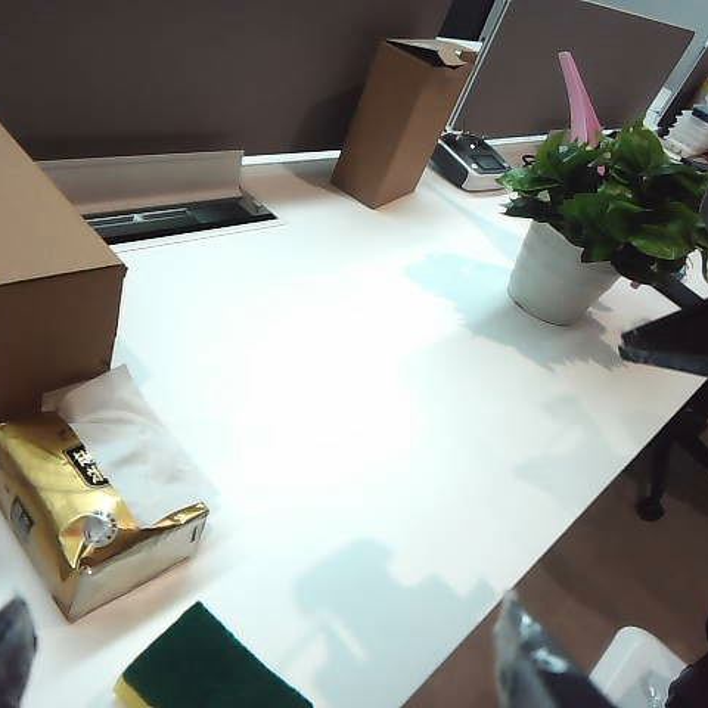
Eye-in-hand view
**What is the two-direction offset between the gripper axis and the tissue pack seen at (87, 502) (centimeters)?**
Move 15.0 centimeters to the left and 21.7 centimeters down.

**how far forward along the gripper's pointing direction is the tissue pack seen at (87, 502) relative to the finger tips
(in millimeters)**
271 millimeters in the pointing direction.

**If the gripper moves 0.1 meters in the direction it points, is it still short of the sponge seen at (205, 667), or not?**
Yes.

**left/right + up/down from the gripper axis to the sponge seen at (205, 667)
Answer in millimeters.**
The sideways and vertical offset from the gripper's axis to the sponge seen at (205, 667) is 69 millimeters to the left and 294 millimeters down.

